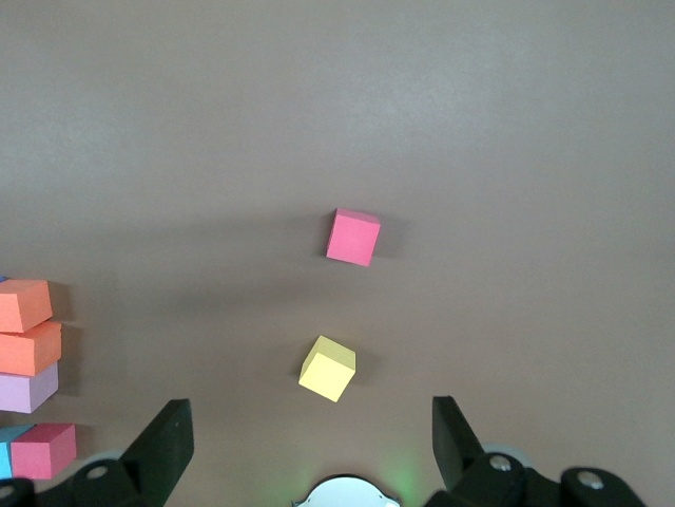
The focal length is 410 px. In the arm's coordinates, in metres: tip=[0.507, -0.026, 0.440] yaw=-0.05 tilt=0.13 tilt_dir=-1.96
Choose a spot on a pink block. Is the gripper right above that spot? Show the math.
Pink block: at (354, 232)
Spot straight below the gripper: (341, 231)
Offset right in the image ≈ 0.018 m
Offset up in the image ≈ -0.002 m
Image right, in the arm's axes = (cos(yaw), sin(yaw)) = (cos(-0.05), sin(-0.05)) = (0.999, -0.050)
Image up, in the arm's axes = (-sin(yaw), cos(yaw)) = (0.050, 0.999)
Move = offset right × image right + offset up × image up = 0.018 × (0.999, -0.050) + (-0.002) × (0.050, 0.999) = (0.018, -0.003) m
Target = tip + move = (0.507, -0.026) + (0.018, -0.003) = (0.525, -0.029) m
Length of the move = √(0.018² + (-0.003)²) = 0.018 m
Lined up (within 0.02 m)? 0.018 < 0.02, so yes
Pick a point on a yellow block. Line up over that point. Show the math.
Yellow block: at (329, 367)
Spot straight below the gripper: (341, 231)
Offset right in the image ≈ -0.018 m
Offset up in the image ≈ -0.198 m
Image right, in the arm's axes = (cos(yaw), sin(yaw)) = (cos(-0.05), sin(-0.05)) = (0.999, -0.050)
Image up, in the arm's axes = (-sin(yaw), cos(yaw)) = (0.050, 0.999)
Move = offset right × image right + offset up × image up = -0.018 × (0.999, -0.050) + (-0.198) × (0.050, 0.999) = (-0.028, -0.197) m
Target = tip + move = (0.507, -0.026) + (-0.028, -0.197) = (0.479, -0.223) m
Length of the move = √((-0.028)² + (-0.197)²) = 0.199 m
Lined up to begin with (within 0.02 m)? 0.199 ≥ 0.02, so no
